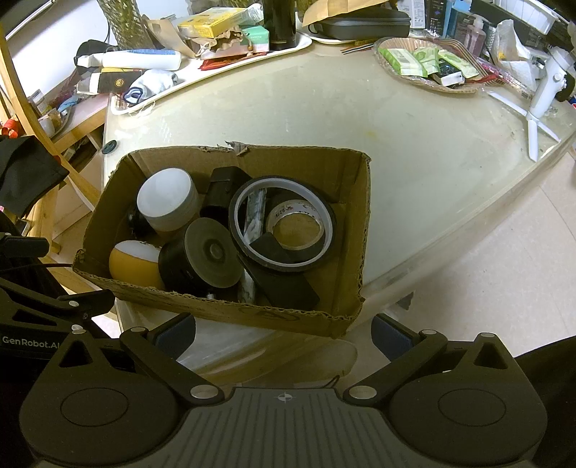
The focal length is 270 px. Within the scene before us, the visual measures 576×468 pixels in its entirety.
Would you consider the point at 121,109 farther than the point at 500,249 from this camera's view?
Yes

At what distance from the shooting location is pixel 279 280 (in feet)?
0.66

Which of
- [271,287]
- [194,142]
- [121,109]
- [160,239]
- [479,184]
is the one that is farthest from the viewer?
[121,109]

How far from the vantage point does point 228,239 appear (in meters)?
0.21

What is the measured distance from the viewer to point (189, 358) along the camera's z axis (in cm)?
21.2

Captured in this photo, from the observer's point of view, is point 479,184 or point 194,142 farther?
point 194,142

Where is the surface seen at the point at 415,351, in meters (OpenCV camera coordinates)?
(0.040, 0.031, 0.071)

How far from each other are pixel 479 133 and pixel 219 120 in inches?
15.92

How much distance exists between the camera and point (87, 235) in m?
0.19

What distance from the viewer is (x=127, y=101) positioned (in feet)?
1.24

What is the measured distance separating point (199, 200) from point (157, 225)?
0.140 ft

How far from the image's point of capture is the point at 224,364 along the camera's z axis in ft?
0.70

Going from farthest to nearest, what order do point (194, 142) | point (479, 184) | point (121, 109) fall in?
point (121, 109), point (194, 142), point (479, 184)

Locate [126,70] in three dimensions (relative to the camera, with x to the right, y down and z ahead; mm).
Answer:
(-320, -365, 384)

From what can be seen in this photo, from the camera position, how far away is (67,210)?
767mm

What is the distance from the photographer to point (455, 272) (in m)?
0.27

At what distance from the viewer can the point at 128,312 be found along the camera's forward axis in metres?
0.23

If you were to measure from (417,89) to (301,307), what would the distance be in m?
0.42

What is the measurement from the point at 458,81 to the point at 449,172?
239mm

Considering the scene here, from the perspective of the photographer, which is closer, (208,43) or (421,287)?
(421,287)

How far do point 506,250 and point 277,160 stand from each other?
1.061 ft

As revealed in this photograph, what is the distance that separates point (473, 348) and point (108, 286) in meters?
0.23

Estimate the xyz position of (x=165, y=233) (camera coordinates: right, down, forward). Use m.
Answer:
(-0.105, -0.015, 0.221)
